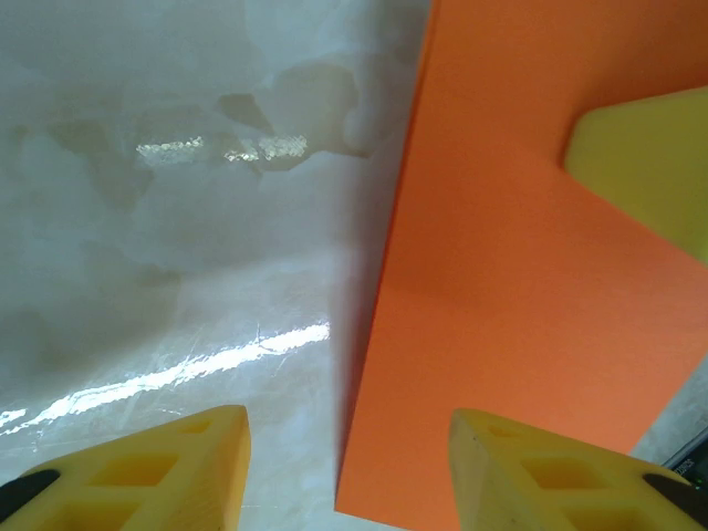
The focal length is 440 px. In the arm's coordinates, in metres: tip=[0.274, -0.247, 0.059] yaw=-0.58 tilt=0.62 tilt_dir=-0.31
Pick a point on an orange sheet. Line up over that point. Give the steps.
Orange sheet: pixel (532, 306)
Spot straight below the gripper: (264, 347)
Gap right in the picture ≈ 0.051 m
Gap up in the picture ≈ 0.019 m
Picture right, in the arm's axes = (cos(yaw), sin(yaw)) = (cos(-0.58), sin(-0.58)) = (0.836, -0.548)
Picture up, in the arm's axes = (-sin(yaw), cos(yaw)) = (0.548, 0.836)
Move = gap right × picture right + gap up × picture up = 0.051 × (0.836, -0.548) + 0.019 × (0.548, 0.836) = (0.053, -0.012) m
New position = tip + move = (0.274, -0.247) + (0.053, -0.012) = (0.327, -0.259) m
Distance to move = √(0.053² + (-0.012)²) = 0.054 m
Lined up before moving (within 0.02 m)? 0.054 ≥ 0.02, so no
